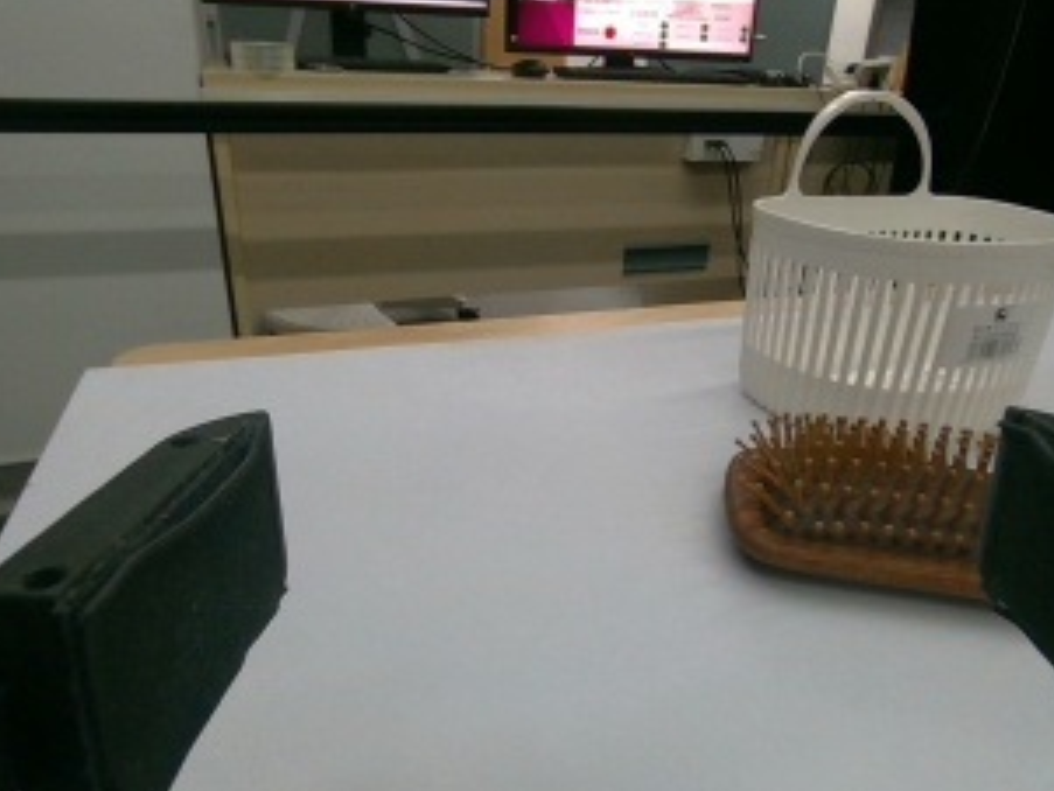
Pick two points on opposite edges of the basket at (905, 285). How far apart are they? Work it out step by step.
Real size: about 14.3 cm
Opposite edges: (755, 222), (1042, 334)
Size in the image = sqrt((1042 - 755)^2 + (334 - 222)^2) = 308 px
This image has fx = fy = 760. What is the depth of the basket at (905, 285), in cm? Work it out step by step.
Distance = focal length * real size / size in the image = 760 * 14.3 / 308 = 35.3 cm
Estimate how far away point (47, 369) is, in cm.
133.5
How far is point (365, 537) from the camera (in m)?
0.282
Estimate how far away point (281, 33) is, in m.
1.931
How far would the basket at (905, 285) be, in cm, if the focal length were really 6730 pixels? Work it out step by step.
Distance = focal length * real size / size in the image = 6730 * 14.3 / 308 = 312.5 cm
